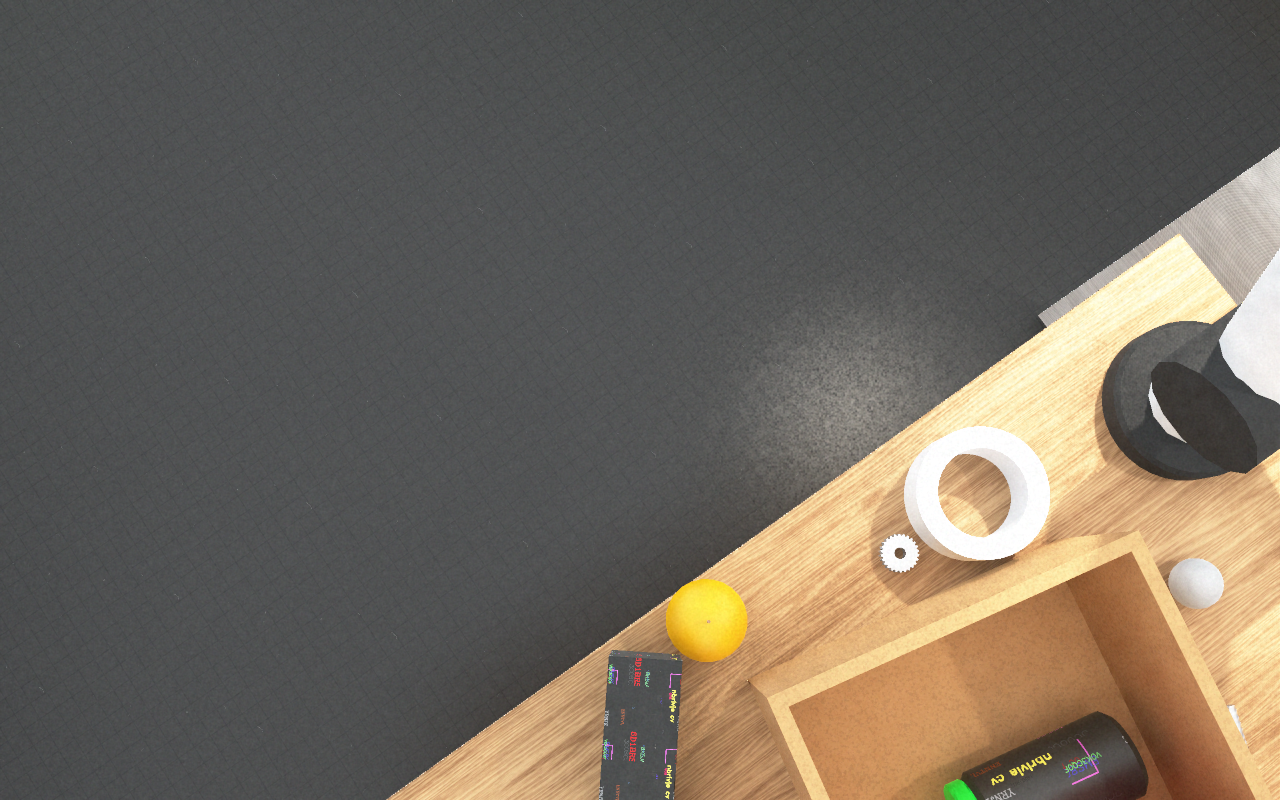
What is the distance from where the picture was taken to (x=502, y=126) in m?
1.82

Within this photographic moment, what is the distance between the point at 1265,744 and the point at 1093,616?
0.614 ft

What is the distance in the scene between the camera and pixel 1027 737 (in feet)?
3.30

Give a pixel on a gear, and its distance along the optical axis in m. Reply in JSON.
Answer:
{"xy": [907, 553], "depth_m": 1.022}

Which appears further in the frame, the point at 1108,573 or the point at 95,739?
the point at 95,739

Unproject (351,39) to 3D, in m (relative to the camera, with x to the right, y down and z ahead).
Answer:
(-0.451, -0.564, 1.845)

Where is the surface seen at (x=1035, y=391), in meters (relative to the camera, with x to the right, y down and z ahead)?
(0.354, -0.008, 1.055)

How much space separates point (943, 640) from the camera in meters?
1.02

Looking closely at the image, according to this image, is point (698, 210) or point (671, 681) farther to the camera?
point (698, 210)

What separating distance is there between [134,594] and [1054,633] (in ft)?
4.25

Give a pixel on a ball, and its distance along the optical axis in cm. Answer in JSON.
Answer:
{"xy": [1196, 583], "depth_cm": 98.7}

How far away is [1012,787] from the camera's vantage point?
934 mm

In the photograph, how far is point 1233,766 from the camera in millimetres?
849

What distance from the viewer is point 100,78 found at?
1.84m

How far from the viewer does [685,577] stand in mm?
1712

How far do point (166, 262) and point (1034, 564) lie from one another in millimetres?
1383

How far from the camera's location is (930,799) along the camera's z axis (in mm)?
998

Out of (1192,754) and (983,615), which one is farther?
(1192,754)

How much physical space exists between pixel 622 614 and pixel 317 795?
499 mm
